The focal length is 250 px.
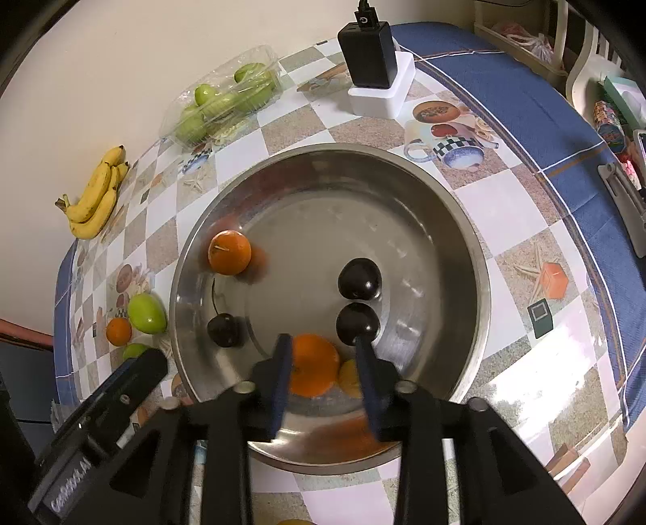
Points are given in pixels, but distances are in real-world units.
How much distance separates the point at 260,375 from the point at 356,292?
0.09m

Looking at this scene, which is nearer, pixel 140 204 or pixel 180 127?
pixel 180 127

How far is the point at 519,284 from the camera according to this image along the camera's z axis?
138 mm

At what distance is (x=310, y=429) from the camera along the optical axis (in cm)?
15.4

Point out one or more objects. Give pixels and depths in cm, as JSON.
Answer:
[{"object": "desk", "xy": [521, 209], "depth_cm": 14.7}, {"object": "steel bowl", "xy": [464, 242], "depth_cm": 12.9}]

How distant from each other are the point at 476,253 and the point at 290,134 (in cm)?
22.0

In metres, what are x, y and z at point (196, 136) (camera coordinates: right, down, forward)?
(-0.173, -0.195, 0.269)

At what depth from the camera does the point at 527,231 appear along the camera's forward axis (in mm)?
142

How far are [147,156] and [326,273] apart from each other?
0.45 metres

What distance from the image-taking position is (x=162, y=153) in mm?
331

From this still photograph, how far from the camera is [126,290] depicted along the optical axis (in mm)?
266

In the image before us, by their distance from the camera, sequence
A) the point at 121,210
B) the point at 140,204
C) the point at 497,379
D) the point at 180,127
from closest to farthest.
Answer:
the point at 497,379
the point at 180,127
the point at 140,204
the point at 121,210

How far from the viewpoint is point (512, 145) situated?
0.523 ft

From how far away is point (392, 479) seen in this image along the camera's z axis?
0.424 feet

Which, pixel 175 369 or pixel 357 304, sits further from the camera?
pixel 175 369

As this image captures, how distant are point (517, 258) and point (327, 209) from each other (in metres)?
0.16

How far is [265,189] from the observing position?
201 mm

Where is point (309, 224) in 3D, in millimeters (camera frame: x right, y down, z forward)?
(-10, -44, 199)
